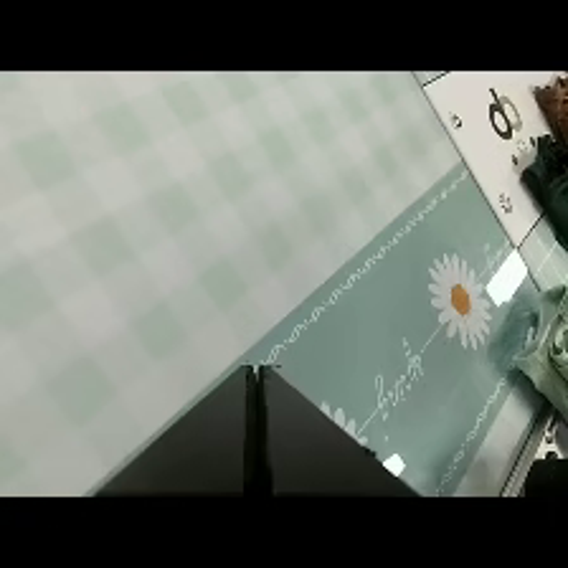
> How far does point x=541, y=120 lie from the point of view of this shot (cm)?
106.5 centimeters
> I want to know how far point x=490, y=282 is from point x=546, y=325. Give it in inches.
3.5 inches
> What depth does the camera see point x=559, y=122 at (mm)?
1086 millimeters
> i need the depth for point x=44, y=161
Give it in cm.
45.6 centimeters
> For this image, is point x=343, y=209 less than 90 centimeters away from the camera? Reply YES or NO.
YES
